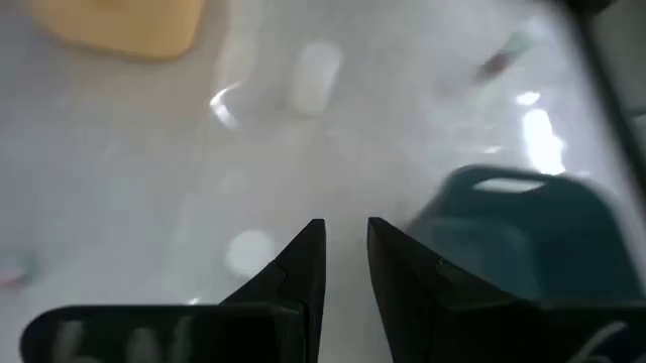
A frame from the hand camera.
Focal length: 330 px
distance camera the surface at (380,205)

Approximately 27.6 centimetres

Has the surface at (239,26) got more than 14 centimetres of space between it and the camera?

Yes

distance from camera to the surface at (74,197)?

Approximately 22.5 centimetres

Depth of the surface at (371,166) from the viewer?

Approximately 28.9 centimetres

In this picture, how far from the camera is the surface at (401,102)?

Approximately 32.5 centimetres

Does the surface at (135,273) fall at a range of less than 10 centimetres from the camera?

No

Looking at this photo, what's the depth of the surface at (321,196)?

Approximately 26.7 centimetres

